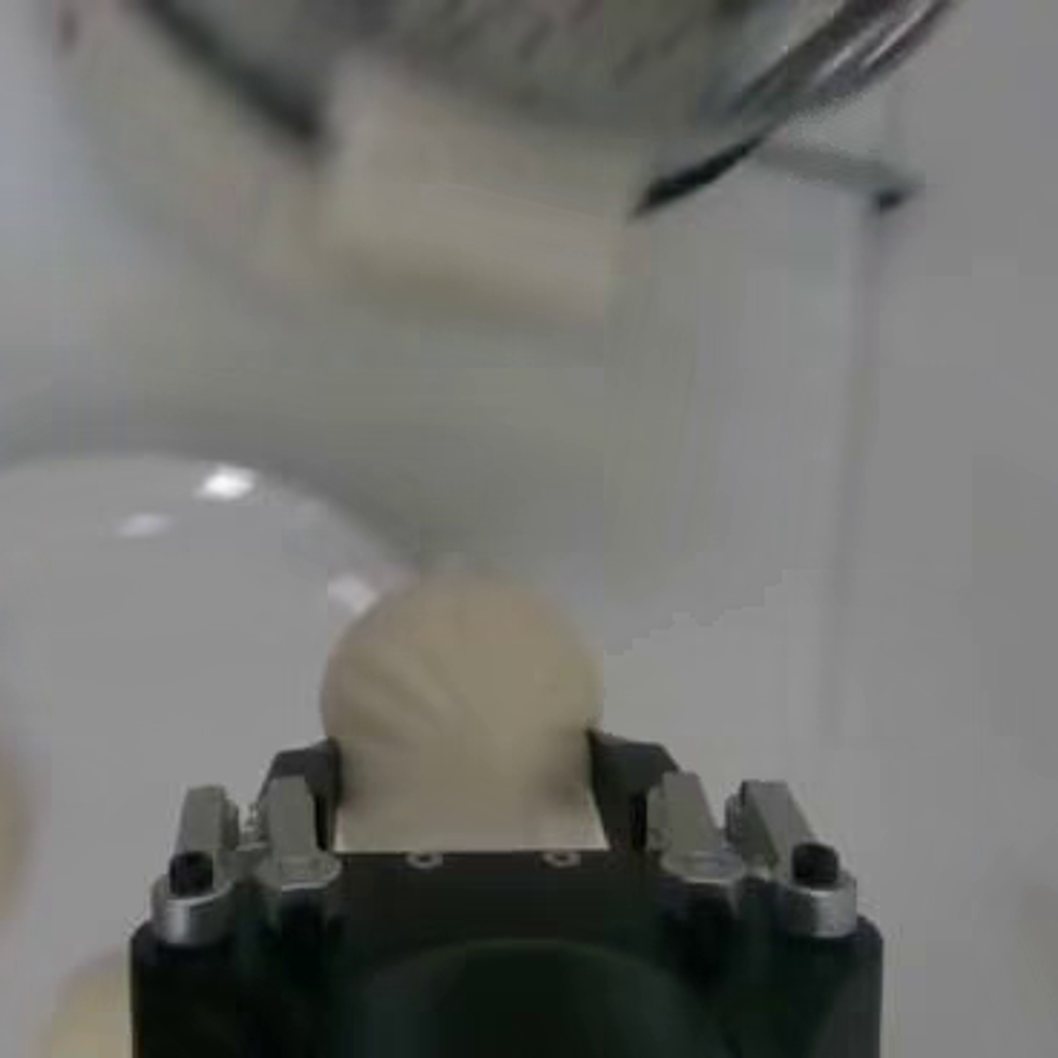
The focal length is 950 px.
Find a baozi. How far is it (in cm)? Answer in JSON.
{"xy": [458, 700], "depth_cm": 21.8}
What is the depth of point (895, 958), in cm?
45.3
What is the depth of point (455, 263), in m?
0.234
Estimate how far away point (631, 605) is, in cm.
47.3
